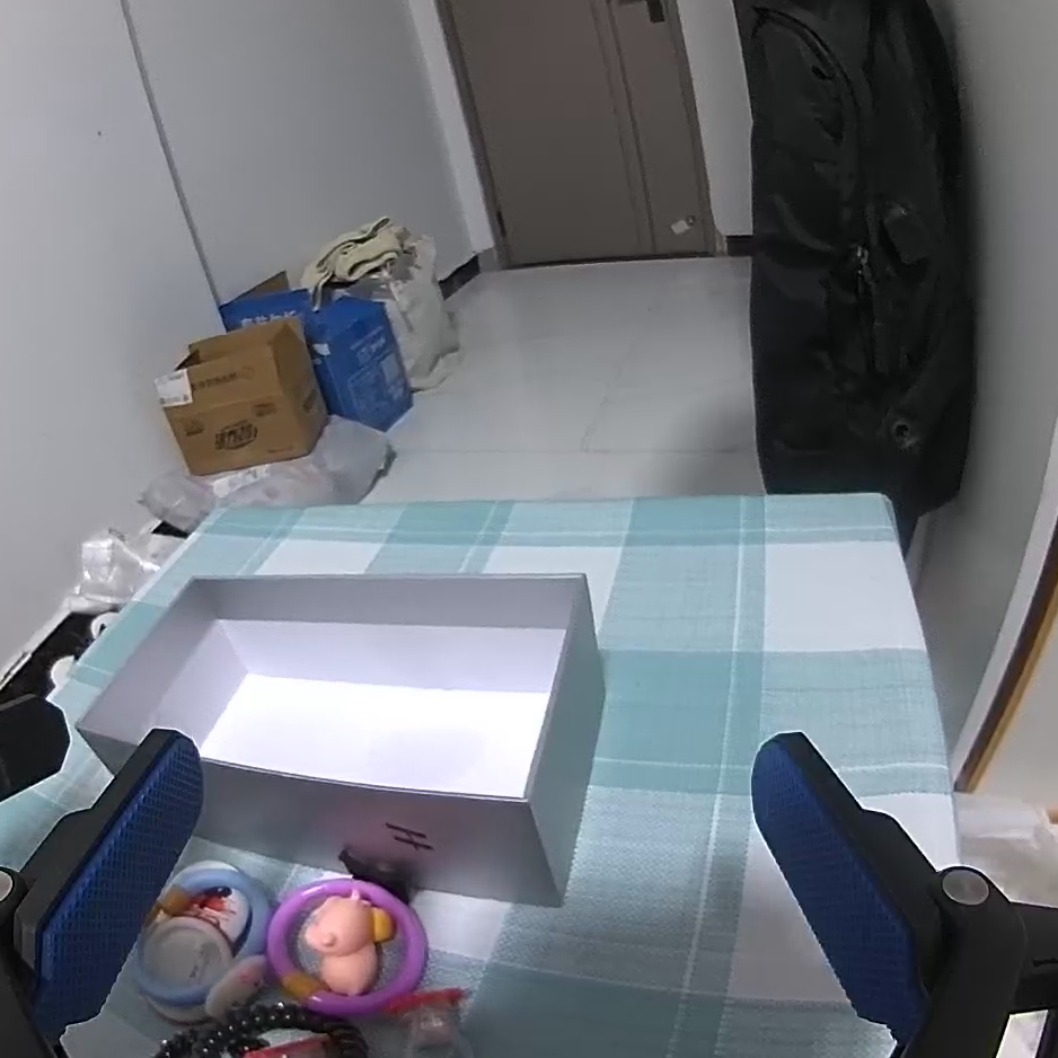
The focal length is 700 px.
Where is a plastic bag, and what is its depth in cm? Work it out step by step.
Location: (346, 463)
Endpoints: (160, 519), (389, 445)
Apparent span = sqrt((389 - 160)^2 + (519 - 445)^2) = 241 px
Real span ≈ 47.4 cm
Distance = focal length * real span / apparent span = 700 * 47.4 / 241 = 137.7 cm
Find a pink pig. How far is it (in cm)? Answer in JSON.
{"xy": [346, 931], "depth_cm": 18.9}
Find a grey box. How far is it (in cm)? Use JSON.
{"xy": [421, 722], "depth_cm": 28.3}
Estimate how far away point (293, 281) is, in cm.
162.1
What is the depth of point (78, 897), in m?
0.06
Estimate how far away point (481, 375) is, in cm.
172.5
